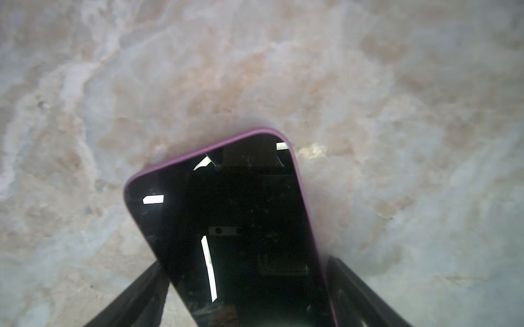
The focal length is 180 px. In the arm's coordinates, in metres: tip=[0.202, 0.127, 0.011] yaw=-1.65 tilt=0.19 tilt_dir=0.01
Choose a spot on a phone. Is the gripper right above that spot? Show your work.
Phone: at (217, 207)
Spot straight below the gripper: (246, 268)
Gap right in the image ≈ -0.013 m
Gap up in the image ≈ 0.035 m
Image right, in the arm's axes = (cos(yaw), sin(yaw)) = (cos(-1.65), sin(-1.65)) = (-0.079, -0.997)
Image up, in the arm's axes = (-sin(yaw), cos(yaw)) = (0.997, -0.079)
Move = gap right × image right + gap up × image up = -0.013 × (-0.079, -0.997) + 0.035 × (0.997, -0.079) = (0.036, 0.010) m
Target = tip + move = (0.202, 0.127) + (0.036, 0.010) = (0.238, 0.137) m
Length of the move = √(0.036² + 0.010²) = 0.037 m
Lined up (within 0.02 m)? 0.037 ≥ 0.02, so no
